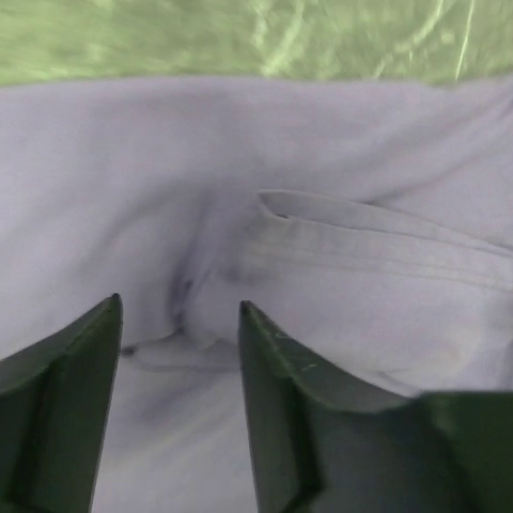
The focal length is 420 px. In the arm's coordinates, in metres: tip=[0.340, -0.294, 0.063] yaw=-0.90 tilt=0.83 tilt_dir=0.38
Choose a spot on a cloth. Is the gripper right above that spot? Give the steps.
Cloth: pixel (16, 205)
Spot straight below the gripper: (153, 288)
Offset right in the image ≈ -0.058 m
Offset up in the image ≈ 0.037 m
Image right, in the arm's axes = (cos(yaw), sin(yaw)) = (cos(-0.90), sin(-0.90)) = (0.622, -0.783)
Image up, in the arm's axes = (-sin(yaw), cos(yaw)) = (0.783, 0.622)
Move = offset right × image right + offset up × image up = -0.058 × (0.622, -0.783) + 0.037 × (0.783, 0.622) = (-0.007, 0.068) m
Goal = tip + move = (0.340, -0.294) + (-0.007, 0.068) = (0.333, -0.226) m
Length of the move = √((-0.007)² + 0.068²) = 0.068 m
Lined up (within 0.02 m)? 0.068 ≥ 0.02, so no
